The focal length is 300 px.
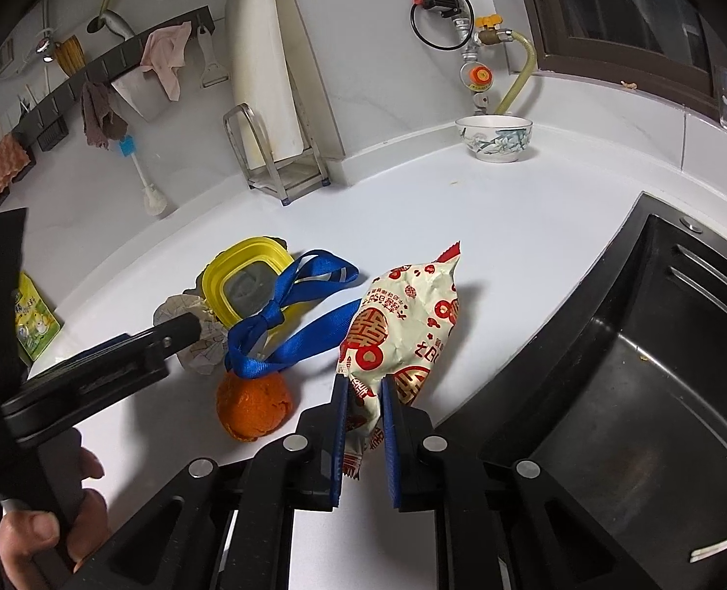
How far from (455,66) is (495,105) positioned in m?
0.10

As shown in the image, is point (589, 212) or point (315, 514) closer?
point (315, 514)

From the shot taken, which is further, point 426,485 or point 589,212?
point 589,212

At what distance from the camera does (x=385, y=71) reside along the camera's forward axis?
36.0cm

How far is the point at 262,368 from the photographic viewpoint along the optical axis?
0.475ft

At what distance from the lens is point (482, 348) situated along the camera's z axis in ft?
0.53

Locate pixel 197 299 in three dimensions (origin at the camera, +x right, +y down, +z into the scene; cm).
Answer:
(-12.1, 0.2, 19.8)

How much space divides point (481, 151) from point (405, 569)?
0.46m

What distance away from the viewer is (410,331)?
13.2 cm

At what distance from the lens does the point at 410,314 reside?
0.14m

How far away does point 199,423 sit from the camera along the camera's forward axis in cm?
16.6

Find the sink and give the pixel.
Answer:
[631,375]

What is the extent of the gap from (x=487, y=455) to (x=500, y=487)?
0.223 ft

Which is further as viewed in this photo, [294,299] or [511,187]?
[511,187]

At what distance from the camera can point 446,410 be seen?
0.458 feet

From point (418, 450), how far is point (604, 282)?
19.9cm

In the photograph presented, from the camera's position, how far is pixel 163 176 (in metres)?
0.46

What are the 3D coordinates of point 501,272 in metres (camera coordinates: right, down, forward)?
(0.102, -0.018, 0.207)
